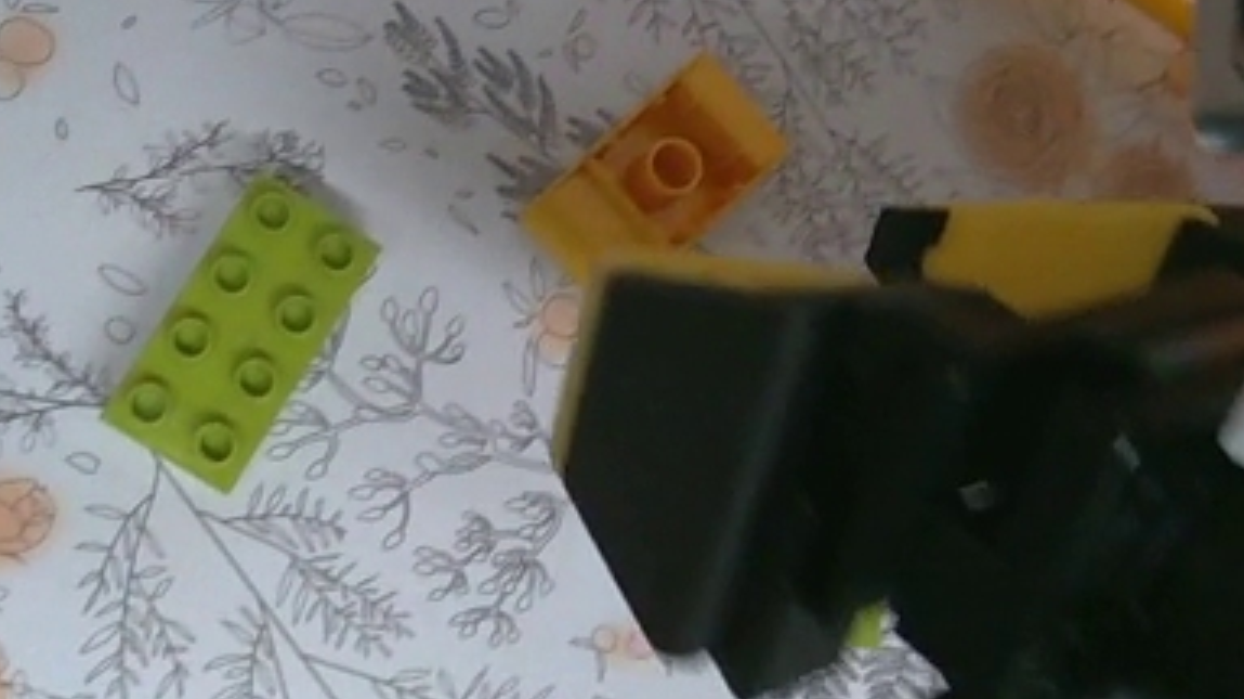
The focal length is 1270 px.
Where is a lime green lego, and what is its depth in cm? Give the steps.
Location: (261, 303)
Opposite edges: (163, 457), (320, 210)
Size in the image = sqrt((320 - 163)^2 + (457 - 210)^2) = 293 px
Real size ≈ 6.3 cm
Distance from the camera = focal length * real size / size in the image = 1270 * 6.3 / 293 = 27.3 cm
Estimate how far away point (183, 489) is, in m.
0.28
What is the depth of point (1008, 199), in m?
0.33
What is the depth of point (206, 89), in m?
0.29
